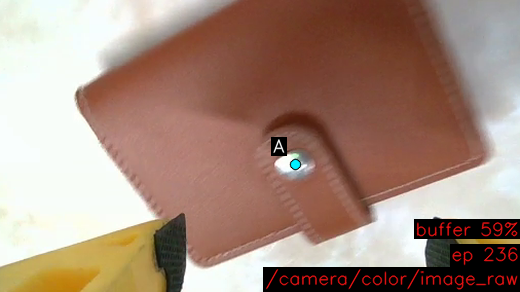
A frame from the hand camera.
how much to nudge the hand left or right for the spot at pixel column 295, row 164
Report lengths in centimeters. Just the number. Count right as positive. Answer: -0.3
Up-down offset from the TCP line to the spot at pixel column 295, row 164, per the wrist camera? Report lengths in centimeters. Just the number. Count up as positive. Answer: 0.1
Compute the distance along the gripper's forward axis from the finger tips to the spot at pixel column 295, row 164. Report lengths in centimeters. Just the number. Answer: 2.8
